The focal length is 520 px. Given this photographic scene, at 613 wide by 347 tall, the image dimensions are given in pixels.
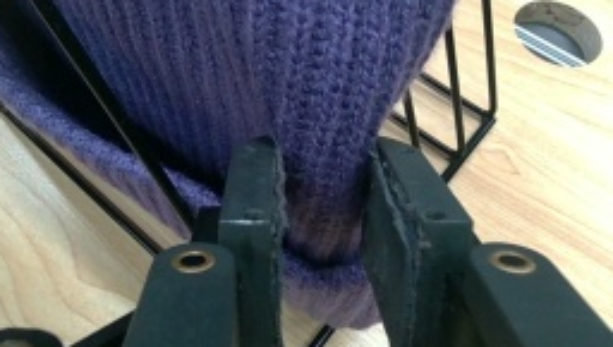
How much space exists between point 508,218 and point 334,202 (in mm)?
163

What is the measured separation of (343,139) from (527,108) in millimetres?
209

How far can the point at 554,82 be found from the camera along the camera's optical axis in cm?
28.0

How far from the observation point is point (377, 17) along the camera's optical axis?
79 millimetres

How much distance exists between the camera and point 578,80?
0.927 feet

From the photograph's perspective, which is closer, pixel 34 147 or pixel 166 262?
pixel 166 262

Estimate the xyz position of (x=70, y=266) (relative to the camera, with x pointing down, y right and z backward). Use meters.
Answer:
(0.038, -0.097, -0.212)

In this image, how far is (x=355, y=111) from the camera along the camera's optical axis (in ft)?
0.293

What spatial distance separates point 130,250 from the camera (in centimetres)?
21.7

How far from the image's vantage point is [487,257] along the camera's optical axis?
0.072 meters

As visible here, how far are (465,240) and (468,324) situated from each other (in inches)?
0.46

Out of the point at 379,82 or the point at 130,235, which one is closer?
the point at 379,82

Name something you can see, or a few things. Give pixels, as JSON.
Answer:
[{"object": "hat", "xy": [252, 1]}]

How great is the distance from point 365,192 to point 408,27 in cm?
3.3

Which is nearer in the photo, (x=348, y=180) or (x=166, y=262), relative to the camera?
(x=166, y=262)

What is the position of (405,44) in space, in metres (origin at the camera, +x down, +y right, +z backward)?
(-0.021, 0.016, -0.083)

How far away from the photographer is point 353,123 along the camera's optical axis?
0.298 ft

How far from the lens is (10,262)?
21.0cm
